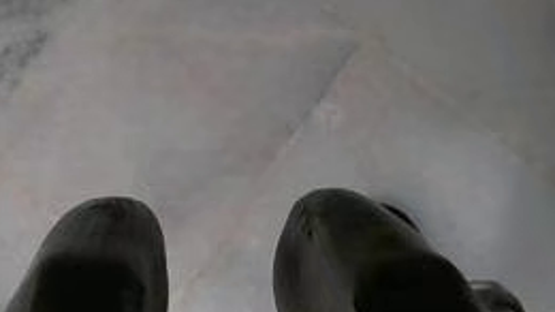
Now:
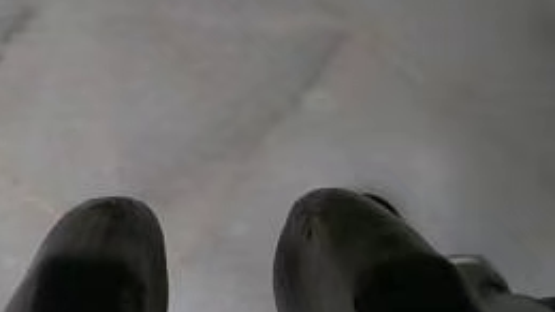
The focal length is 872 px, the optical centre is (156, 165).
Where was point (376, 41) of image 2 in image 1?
[385, 51]
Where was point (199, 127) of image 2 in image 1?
[212, 142]
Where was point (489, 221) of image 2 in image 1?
[504, 227]
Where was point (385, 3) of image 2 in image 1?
[392, 12]
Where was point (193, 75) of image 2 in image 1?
[204, 92]
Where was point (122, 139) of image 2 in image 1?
[138, 157]
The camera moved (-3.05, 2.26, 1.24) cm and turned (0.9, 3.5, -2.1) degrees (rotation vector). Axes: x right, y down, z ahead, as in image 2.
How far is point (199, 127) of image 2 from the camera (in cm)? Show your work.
Match in image 1: (212, 142)
Lens distortion: small
With the camera's turn undone = (212, 142) rotated by (-0.9, -3.5, 2.1) degrees = (159, 157)
Parallax in x = 159 - 199 = -40 px
Pixels from centre = 159 - 156 = 3 px
Depth = (focal length · move right - pixels from centre · move ahead) / parallax = (872 · (-3.05) - 3 · 1.24) / (-40) = (-2659.6 - 3.72) / (-40) = -2663.32 / (-40) = 66.6 cm
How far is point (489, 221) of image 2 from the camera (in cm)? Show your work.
Match in image 1: (504, 227)
Lens distortion: small
With the camera's turn undone = (504, 227) rotated by (-0.9, -3.5, 2.1) degrees = (441, 251)
Parallax in x = 441 - 489 = -48 px
Pixels from centre = 441 - 156 = 285 px
Depth = (focal length · move right - pixels from centre · move ahead) / parallax = (872 · (-3.05) - 285 · 1.24) / (-48) = (-2659.6 - 353.4) / (-48) = -3013 / (-48) = 62.8 cm
